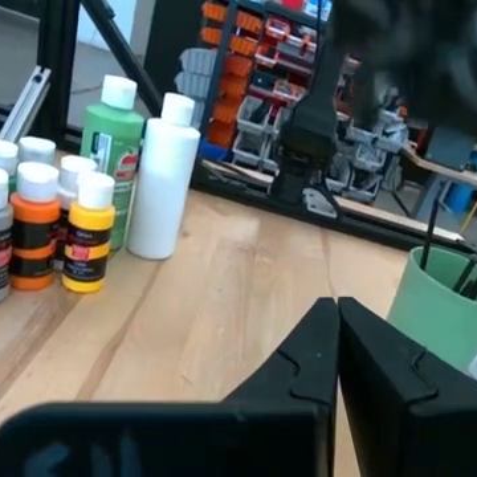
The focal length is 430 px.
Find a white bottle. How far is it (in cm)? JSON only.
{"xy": [171, 141], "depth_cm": 39.1}
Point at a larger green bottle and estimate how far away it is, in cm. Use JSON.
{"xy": [111, 138], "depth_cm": 37.6}
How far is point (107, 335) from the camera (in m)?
0.331
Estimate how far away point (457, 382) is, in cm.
6.3
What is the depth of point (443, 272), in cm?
36.5
